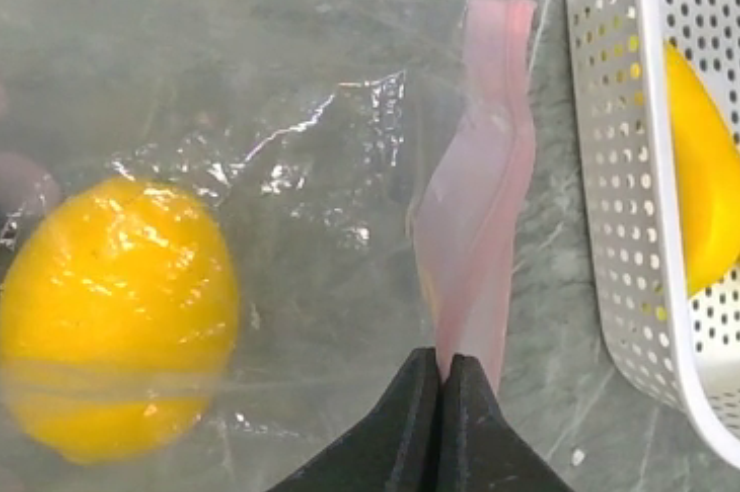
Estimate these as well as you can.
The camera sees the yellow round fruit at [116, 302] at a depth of 237 millimetres.
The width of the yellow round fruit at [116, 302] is 71 millimetres.
